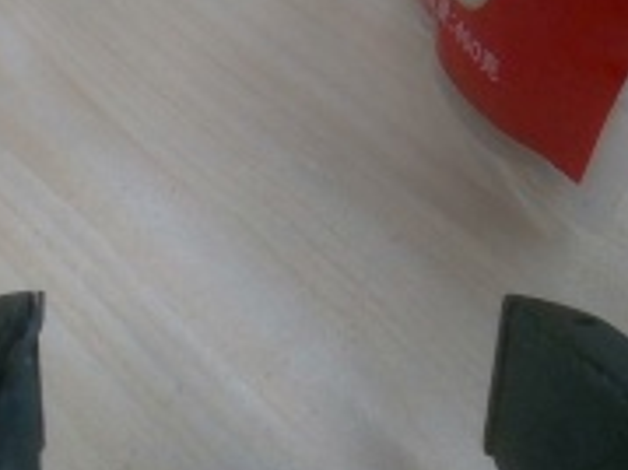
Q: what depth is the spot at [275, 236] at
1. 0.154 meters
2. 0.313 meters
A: 1
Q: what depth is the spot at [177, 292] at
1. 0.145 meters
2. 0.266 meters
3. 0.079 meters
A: 1
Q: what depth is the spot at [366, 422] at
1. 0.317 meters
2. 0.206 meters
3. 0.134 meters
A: 3
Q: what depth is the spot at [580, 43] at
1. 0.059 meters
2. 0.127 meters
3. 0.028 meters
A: 2
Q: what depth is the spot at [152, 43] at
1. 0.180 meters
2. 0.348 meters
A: 1
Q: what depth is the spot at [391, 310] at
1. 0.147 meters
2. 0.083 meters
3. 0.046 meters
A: 1
